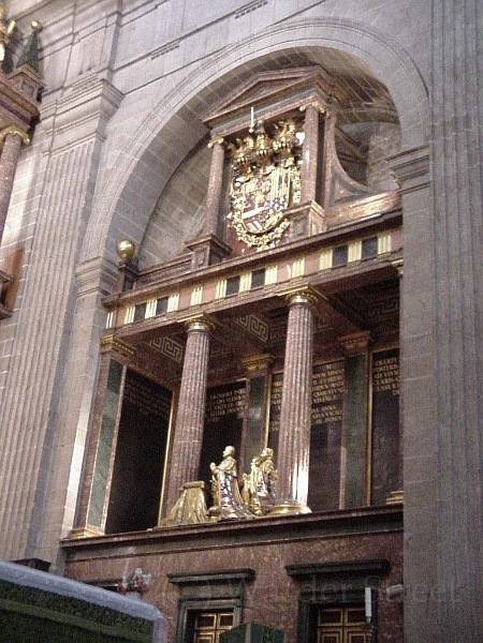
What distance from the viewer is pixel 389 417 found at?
15.6 m

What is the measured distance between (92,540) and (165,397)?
4155 millimetres

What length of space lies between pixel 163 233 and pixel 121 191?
1.39m

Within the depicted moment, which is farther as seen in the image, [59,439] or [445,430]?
[59,439]

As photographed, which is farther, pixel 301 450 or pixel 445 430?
pixel 301 450

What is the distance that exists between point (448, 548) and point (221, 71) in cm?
1075

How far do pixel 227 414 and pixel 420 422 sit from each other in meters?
6.52

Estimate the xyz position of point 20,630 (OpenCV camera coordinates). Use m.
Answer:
(-0.71, 0.99, 2.96)

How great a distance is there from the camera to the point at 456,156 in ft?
43.6

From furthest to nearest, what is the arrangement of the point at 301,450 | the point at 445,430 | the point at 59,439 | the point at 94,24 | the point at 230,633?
the point at 94,24
the point at 59,439
the point at 301,450
the point at 445,430
the point at 230,633

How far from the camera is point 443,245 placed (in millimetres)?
12820

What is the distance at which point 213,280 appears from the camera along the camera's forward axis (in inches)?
648

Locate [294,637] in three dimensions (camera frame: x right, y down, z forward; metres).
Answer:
(0.71, 4.20, 12.25)

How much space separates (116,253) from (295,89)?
4.70m

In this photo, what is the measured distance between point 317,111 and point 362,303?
3.59m

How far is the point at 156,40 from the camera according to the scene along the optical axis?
776 inches

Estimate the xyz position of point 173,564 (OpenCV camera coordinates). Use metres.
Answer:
(-1.03, 3.68, 13.98)

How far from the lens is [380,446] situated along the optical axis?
15.5 metres

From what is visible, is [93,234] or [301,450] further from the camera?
[93,234]

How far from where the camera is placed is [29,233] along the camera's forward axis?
770 inches

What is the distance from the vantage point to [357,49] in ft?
52.5

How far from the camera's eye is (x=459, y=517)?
11.1 metres

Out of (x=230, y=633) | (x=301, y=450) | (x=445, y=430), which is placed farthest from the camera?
(x=301, y=450)
